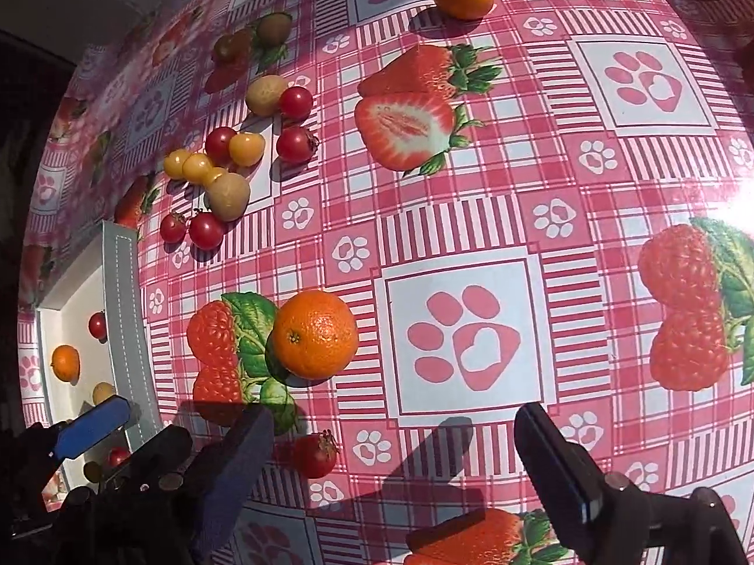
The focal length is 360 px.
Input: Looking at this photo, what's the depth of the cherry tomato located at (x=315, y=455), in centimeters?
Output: That's 15.5 cm.
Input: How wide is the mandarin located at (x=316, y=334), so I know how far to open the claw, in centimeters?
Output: Something like 3.8 cm.
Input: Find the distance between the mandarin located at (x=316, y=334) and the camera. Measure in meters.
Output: Around 0.142 m.
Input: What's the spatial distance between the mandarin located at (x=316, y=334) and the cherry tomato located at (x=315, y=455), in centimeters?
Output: Close to 5.9 cm.
